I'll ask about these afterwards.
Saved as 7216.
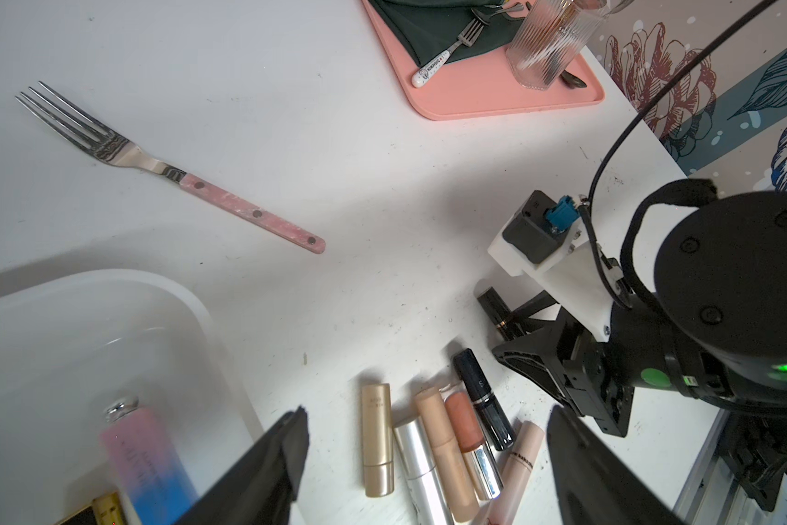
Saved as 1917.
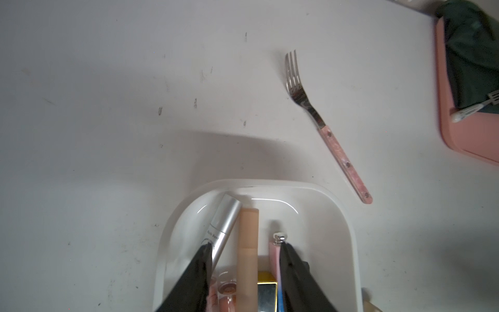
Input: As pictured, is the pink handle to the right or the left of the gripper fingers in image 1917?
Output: right
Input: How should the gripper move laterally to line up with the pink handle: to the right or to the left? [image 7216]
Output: left
